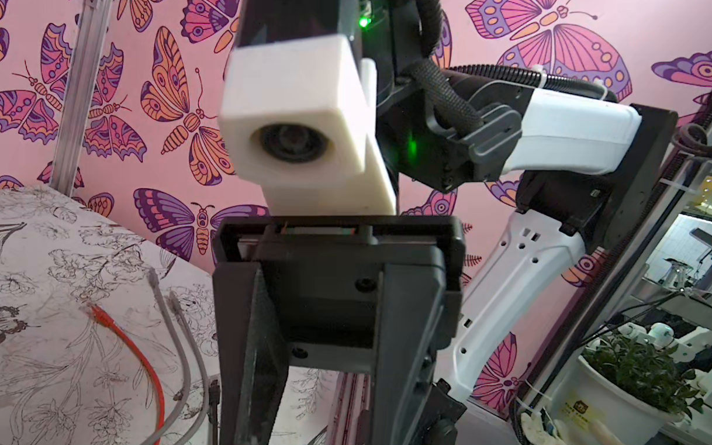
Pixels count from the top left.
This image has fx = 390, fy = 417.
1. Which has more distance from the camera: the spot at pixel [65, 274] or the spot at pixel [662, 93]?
spot at pixel [662, 93]
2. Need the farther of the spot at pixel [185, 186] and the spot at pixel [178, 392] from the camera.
spot at pixel [185, 186]
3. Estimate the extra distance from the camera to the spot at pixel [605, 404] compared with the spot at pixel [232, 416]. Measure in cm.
63.7
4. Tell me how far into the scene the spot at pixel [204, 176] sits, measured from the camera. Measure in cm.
76.0
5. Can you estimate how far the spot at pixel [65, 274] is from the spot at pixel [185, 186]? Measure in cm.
29.9
